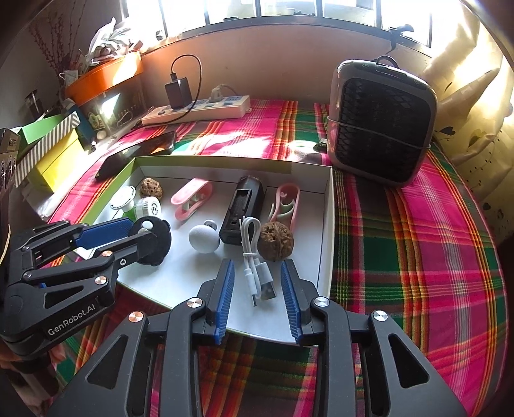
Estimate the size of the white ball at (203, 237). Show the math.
Physical size ≈ 2.4 cm
Endpoints: (201, 224), (207, 253)
Size in the image = √((207 − 201)² + (253 − 224)²) = 30 px
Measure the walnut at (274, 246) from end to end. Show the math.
Physical size ≈ 2.9 cm
Endpoints: (271, 261), (280, 223)
Size in the image = √((280 − 271)² + (261 − 223)²) = 39 px
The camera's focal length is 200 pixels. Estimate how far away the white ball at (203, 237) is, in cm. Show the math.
Distance from the camera = focal length × physical size ÷ size in the image = 200 × 2.4 ÷ 30 = 16.0 cm
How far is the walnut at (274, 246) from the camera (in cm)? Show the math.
Distance from the camera = focal length × physical size ÷ size in the image = 200 × 2.9 ÷ 39 = 14.9 cm
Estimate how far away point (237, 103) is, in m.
0.331
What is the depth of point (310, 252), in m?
0.153
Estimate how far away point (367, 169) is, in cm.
18.7
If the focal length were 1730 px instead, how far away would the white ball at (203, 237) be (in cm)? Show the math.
Distance from the camera = focal length × physical size ÷ size in the image = 1730 × 2.4 ÷ 30 = 138.4 cm
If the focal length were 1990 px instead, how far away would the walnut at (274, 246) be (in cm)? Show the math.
Distance from the camera = focal length × physical size ÷ size in the image = 1990 × 2.9 ÷ 39 = 148.0 cm
